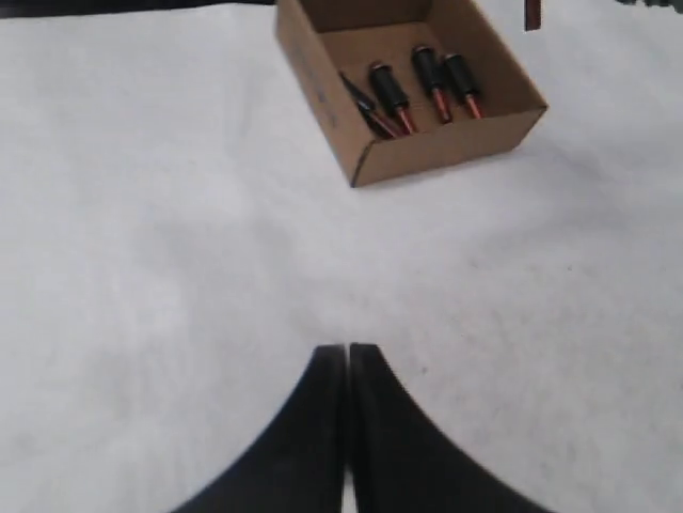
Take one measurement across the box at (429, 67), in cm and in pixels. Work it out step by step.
Real span ~ 15.9 cm
Endpoints: (306, 96), (509, 50)
Span in the image = sqrt((509 - 306)**2 + (96 - 50)**2) = 208 px
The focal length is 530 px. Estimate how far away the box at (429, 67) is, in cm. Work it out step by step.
Distance from the camera = focal length * real span / span in the image = 530 * 15.9 / 208 = 40.5 cm
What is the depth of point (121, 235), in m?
0.313
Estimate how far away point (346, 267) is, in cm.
34.0
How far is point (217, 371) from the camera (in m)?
0.289
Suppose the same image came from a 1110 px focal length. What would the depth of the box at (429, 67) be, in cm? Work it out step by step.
Distance from the camera = focal length * real span / span in the image = 1110 * 15.9 / 208 = 84.9 cm
